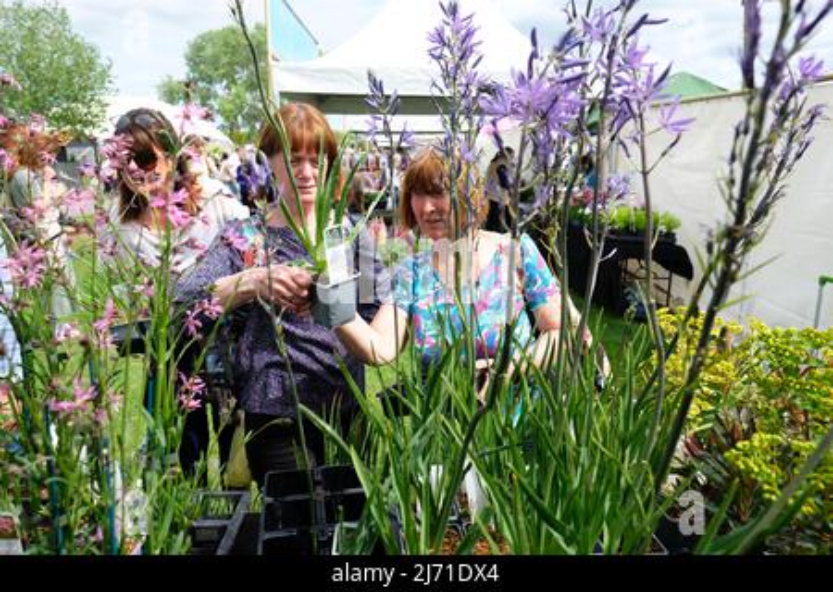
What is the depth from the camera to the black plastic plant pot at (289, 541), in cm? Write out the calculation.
Edges: (260, 542), (312, 542)
Real size across the view ~ 8.6 cm
Apparent size = 312 - 260 = 52 px
Focal length ~ 610 px
Depth = focal length * real size / apparent size = 610 * 8.6 / 52 = 100.9 cm
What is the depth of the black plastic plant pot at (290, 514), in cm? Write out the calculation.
Edges: (262, 515), (312, 511)
Real size across the view ~ 8.8 cm
Apparent size = sqrt((312 - 262)**2 + (515 - 511)**2) = 50 px
Depth = focal length * real size / apparent size = 610 * 8.8 / 50 = 107.4 cm
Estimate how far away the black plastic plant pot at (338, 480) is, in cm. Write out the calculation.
Edges: (321, 482), (360, 482)
Real size across the view ~ 7.8 cm
Apparent size = 360 - 321 = 39 px
Depth = focal length * real size / apparent size = 610 * 7.8 / 39 = 122.0 cm
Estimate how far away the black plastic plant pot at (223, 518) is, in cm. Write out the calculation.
Edges: (230, 490), (206, 554)
Real size across the view ~ 12.7 cm
Apparent size = sqrt((230 - 206)**2 + (554 - 490)**2) = 68 px
Depth = focal length * real size / apparent size = 610 * 12.7 / 68 = 113.9 cm
